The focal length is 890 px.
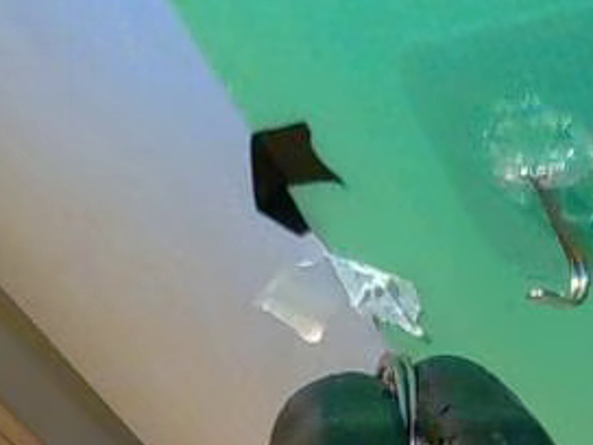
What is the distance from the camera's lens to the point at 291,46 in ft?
0.662

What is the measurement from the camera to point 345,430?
74 millimetres

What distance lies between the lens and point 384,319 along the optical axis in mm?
258

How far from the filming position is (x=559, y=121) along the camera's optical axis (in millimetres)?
155

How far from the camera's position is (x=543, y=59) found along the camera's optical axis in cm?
14.9

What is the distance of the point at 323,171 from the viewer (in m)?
0.229

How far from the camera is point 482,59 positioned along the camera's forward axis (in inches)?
6.28

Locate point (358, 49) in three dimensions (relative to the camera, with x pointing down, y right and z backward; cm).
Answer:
(-3.5, 1.3, -18.4)

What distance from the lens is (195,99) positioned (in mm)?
258

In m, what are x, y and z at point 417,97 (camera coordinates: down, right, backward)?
(-0.025, 0.025, -0.180)

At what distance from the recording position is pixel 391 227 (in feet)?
0.727

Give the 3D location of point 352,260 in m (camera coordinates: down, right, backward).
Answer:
(0.011, 0.016, -0.250)
